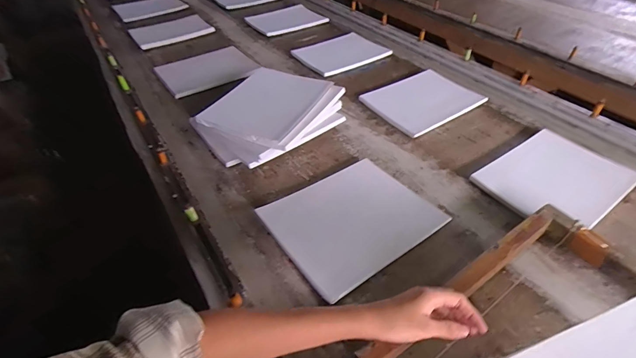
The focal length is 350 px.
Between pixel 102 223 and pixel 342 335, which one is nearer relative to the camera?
pixel 342 335

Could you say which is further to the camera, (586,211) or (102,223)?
(102,223)

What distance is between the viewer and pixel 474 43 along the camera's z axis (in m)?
1.368

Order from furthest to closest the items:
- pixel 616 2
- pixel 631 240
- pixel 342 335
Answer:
1. pixel 616 2
2. pixel 631 240
3. pixel 342 335

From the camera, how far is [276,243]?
0.629 m

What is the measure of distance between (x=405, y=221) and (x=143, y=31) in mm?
1310

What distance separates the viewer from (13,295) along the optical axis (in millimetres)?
1324

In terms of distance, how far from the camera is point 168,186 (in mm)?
713

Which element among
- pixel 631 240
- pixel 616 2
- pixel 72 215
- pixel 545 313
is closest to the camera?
pixel 545 313

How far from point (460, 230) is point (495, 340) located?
0.190 meters

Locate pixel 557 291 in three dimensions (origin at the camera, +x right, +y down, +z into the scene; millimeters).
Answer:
(377, 177, 536)

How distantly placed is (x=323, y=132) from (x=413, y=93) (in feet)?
1.017

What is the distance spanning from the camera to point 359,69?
1083 millimetres

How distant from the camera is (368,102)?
0.952 metres

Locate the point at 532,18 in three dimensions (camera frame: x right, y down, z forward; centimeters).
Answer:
(93.3, -69.7, 144.7)

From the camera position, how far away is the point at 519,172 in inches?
27.61

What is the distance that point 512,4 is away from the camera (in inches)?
61.89

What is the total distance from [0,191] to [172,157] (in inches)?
38.66

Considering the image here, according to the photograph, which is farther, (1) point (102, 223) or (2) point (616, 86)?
(1) point (102, 223)

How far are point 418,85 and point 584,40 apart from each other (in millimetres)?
859

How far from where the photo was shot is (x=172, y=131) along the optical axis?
36.29 inches

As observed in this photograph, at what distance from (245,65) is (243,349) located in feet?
3.382

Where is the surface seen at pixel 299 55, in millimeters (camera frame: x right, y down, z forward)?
(-63, -421, 1177)
